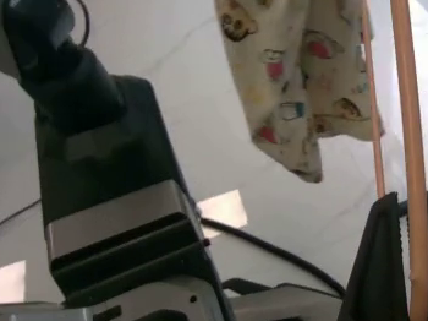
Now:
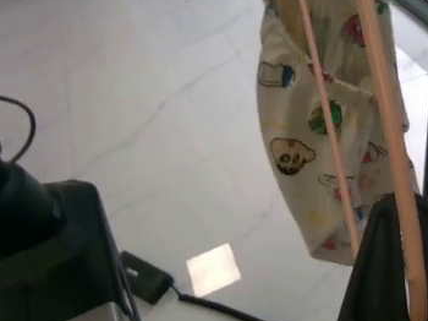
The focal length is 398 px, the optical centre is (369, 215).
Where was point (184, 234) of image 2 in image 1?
[206, 162]
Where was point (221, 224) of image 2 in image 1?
[243, 156]
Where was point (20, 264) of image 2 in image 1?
[87, 141]
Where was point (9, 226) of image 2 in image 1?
[79, 104]
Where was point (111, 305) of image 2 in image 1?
[171, 182]
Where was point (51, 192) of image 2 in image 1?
[115, 81]
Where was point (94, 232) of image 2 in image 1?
[153, 121]
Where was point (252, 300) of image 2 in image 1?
[270, 228]
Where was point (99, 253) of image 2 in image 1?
[157, 138]
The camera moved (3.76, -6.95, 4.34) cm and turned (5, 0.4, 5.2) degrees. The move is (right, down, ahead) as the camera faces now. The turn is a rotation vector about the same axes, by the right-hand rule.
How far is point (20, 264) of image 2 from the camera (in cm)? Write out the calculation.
Same point in image 1: (87, 141)
Lens distortion: too large to triangulate
Estimated depth ≈ 42.9 cm
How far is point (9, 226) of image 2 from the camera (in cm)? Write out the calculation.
Same point in image 1: (79, 104)
Lens distortion: too large to triangulate
Estimated depth ≈ 42.3 cm
